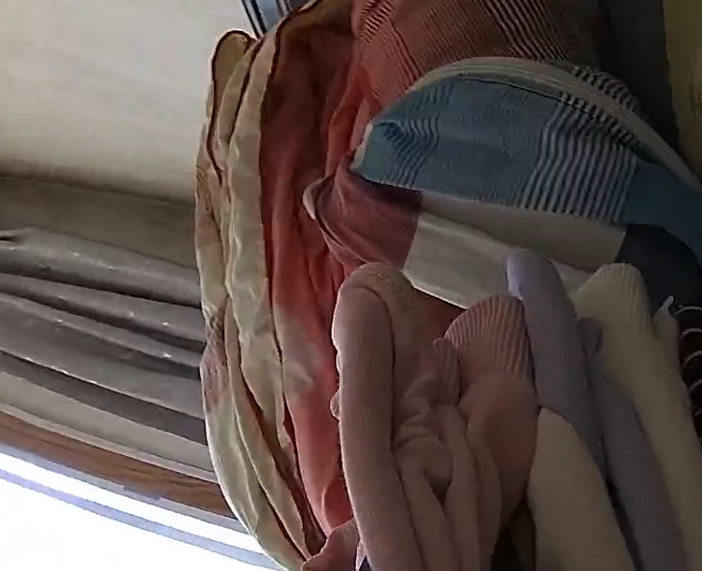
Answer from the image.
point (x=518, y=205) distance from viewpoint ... 29 centimeters.
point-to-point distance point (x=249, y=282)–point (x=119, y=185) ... 165 centimeters.
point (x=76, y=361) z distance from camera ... 188 centimeters.
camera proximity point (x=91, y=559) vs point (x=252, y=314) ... Point (x=252, y=314).
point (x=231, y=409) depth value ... 50 centimeters.
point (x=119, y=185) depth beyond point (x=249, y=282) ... 150 centimeters.
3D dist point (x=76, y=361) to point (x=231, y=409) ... 156 centimeters.
